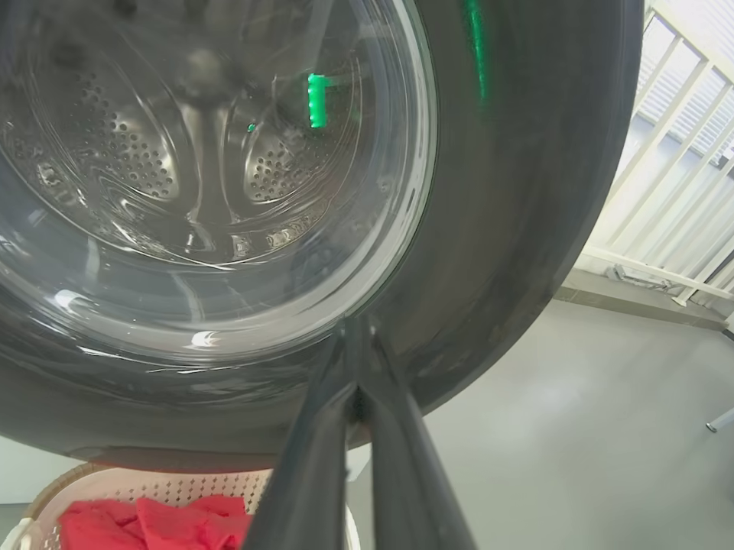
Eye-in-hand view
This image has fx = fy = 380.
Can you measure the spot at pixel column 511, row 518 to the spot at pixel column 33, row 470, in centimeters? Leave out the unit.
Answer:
69.1
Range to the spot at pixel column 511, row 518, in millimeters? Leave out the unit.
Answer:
650
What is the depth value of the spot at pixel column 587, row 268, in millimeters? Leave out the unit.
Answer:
1665
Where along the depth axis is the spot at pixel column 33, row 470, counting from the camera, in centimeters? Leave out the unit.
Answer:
34.9
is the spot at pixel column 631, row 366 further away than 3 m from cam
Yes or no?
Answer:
No.
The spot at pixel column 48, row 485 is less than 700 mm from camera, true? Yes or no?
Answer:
Yes.
